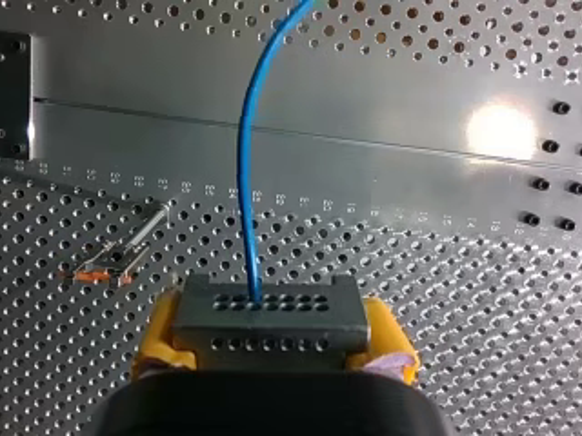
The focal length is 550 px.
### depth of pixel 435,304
48.4 cm

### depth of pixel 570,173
45.4 cm

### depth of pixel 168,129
44.3 cm

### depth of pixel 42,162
44.9 cm

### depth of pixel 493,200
46.0 cm

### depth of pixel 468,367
49.8 cm

